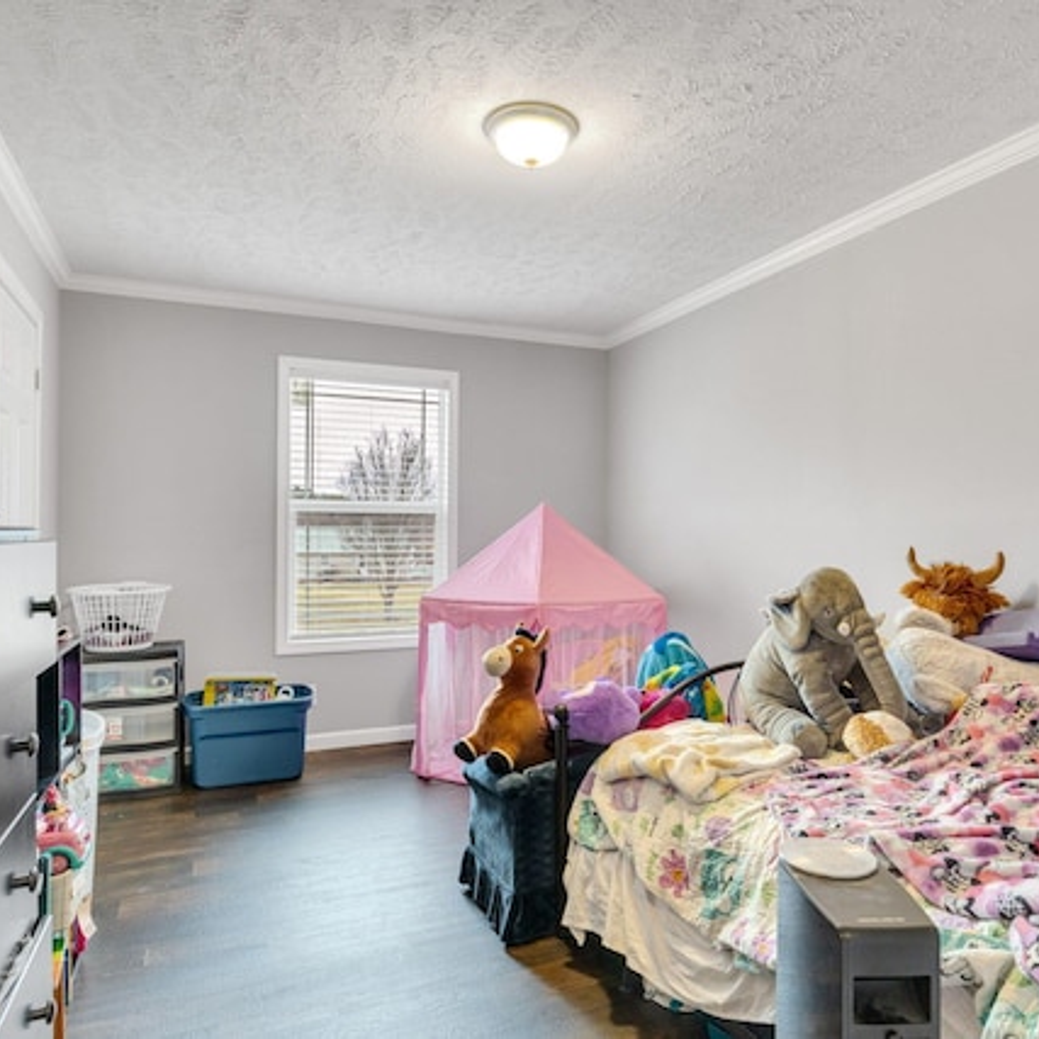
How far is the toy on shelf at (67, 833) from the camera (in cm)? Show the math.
Opposite edges: (41, 793), (86, 862)
Real size ~ 19.6 cm
Size in pixels = sqrt((86 - 41)**2 + (862 - 793)**2) = 82 px
Focal length ~ 760 px
Distance = focal length * real size / size in pixels = 760 * 19.6 / 82 = 181.7 cm
